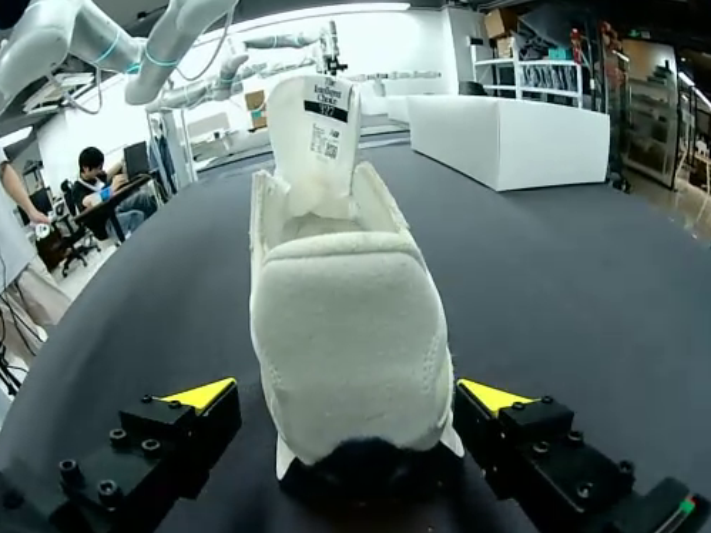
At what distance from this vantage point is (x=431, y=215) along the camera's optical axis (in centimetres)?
35.7

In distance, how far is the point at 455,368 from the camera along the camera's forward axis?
168 mm

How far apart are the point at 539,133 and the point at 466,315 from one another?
1.156 ft

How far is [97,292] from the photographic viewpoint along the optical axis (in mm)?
312

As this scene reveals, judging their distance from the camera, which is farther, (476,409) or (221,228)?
(221,228)

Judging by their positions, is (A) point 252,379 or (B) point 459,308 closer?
(A) point 252,379

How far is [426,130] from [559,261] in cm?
45.6

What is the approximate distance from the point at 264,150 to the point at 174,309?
1.05 metres

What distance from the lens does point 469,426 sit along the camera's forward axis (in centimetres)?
8.5

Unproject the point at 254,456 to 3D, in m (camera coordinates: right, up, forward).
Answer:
(-0.054, -0.102, 0.130)

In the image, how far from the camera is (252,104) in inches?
142.25

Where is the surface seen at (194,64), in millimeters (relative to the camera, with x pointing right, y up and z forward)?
(-2413, 3108, 3304)

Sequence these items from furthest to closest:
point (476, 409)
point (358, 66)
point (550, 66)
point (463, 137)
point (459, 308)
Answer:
1. point (358, 66)
2. point (550, 66)
3. point (463, 137)
4. point (459, 308)
5. point (476, 409)

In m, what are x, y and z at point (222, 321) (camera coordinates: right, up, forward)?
(-0.112, -0.046, 0.233)

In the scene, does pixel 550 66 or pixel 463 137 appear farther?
pixel 550 66

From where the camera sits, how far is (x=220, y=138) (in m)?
3.78

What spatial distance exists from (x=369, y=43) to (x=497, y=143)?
14.581 ft

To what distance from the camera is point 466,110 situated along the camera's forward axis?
419mm

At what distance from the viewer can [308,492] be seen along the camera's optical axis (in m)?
0.11

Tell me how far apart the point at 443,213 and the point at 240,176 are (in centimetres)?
61.3

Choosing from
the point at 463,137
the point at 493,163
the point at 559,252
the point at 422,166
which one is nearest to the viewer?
the point at 559,252

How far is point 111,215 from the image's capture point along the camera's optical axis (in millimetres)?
1360

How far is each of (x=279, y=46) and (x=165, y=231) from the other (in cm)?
128.5
